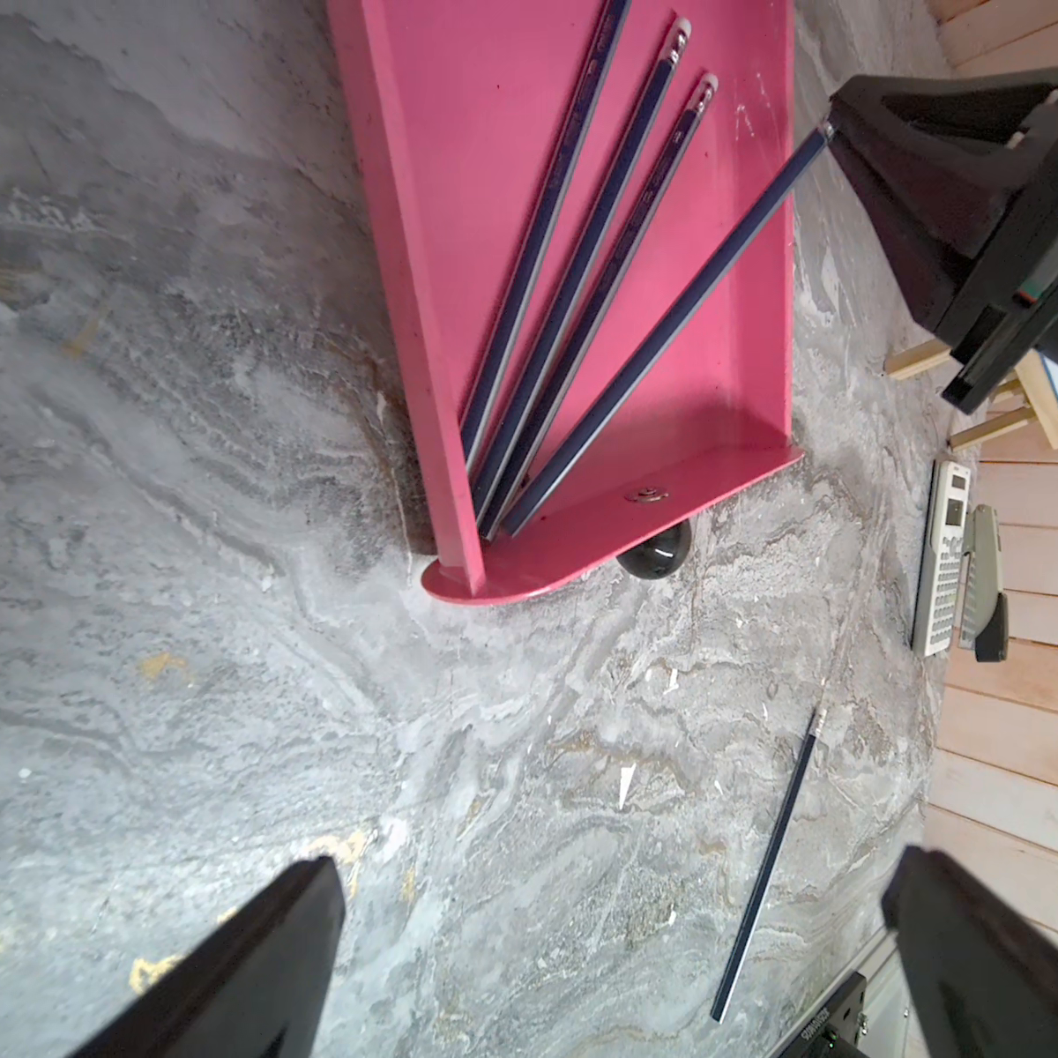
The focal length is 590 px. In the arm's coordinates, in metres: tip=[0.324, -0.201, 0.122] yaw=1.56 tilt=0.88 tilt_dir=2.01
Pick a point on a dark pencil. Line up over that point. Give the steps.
Dark pencil: pixel (672, 324)
Spot straight below the gripper: (336, 697)
Gap right in the image ~ 0.094 m
Gap up in the image ~ 0.104 m
Image right, in the arm's axes = (cos(yaw), sin(yaw)) = (cos(1.56), sin(1.56)) = (0.011, 1.000)
Image up, in the arm's axes = (-sin(yaw), cos(yaw)) = (-1.000, 0.011)
Move = gap right * image right + gap up * image up = 0.094 * (0.011, 1.000) + 0.104 * (-1.000, 0.011) = (-0.103, 0.095) m
New position = tip + move = (0.324, -0.201) + (-0.103, 0.095) = (0.221, -0.106) m
Distance to move = sqrt((-0.103)**2 + 0.095**2) = 0.140 m
Lined up already (within 0.02 m)? 0.140 >= 0.02, so no
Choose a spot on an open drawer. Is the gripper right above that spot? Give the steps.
Open drawer: pixel (748, 405)
Spot straight below the gripper: (336, 697)
Gap right in the image ~ 0.173 m
Gap up in the image ~ 0.086 m
Image right, in the arm's axes = (cos(yaw), sin(yaw)) = (cos(1.56), sin(1.56)) = (0.011, 1.000)
Image up, in the arm's axes = (-sin(yaw), cos(yaw)) = (-1.000, 0.011)
Move = gap right * image right + gap up * image up = 0.173 * (0.011, 1.000) + 0.086 * (-1.000, 0.011) = (-0.084, 0.174) m
New position = tip + move = (0.324, -0.201) + (-0.084, 0.174) = (0.240, -0.027) m
Distance to move = sqrt((-0.084)**2 + 0.174**2) = 0.193 m
Lined up (within 0.02 m)? 0.193 >= 0.02, so no
